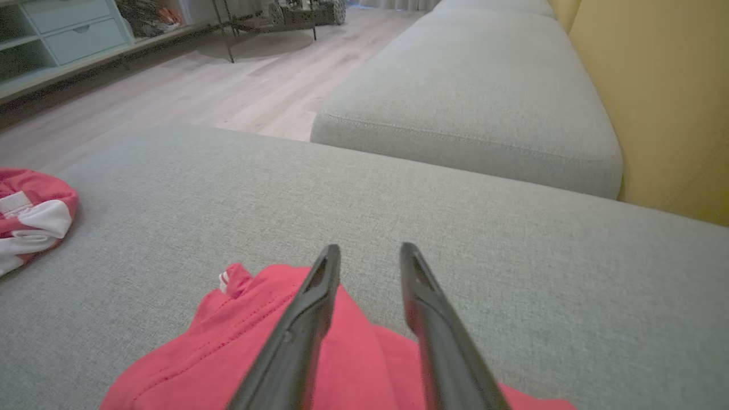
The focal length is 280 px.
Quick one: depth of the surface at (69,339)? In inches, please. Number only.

7.6

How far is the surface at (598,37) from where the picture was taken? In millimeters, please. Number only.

684

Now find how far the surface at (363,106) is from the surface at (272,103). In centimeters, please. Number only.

97.9

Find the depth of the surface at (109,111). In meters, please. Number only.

1.386

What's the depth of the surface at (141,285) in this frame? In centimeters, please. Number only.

22.3

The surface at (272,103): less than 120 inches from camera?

Yes.

